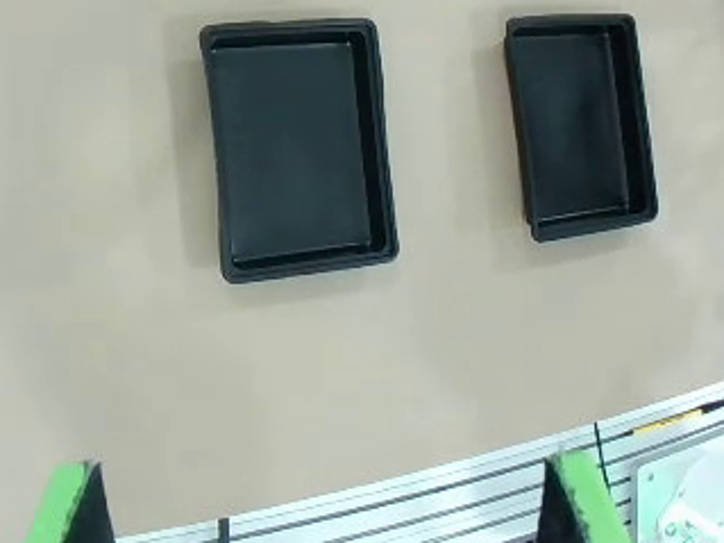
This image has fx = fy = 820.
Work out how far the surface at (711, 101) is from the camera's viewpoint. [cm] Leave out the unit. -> 76.6
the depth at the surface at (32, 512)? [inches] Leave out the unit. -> 23.1
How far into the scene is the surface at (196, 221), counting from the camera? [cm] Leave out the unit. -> 60.9
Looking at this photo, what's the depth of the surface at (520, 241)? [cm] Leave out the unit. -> 70.5
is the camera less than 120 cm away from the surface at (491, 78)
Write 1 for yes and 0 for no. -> 1
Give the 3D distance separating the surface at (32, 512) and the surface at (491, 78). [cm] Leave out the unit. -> 51.9
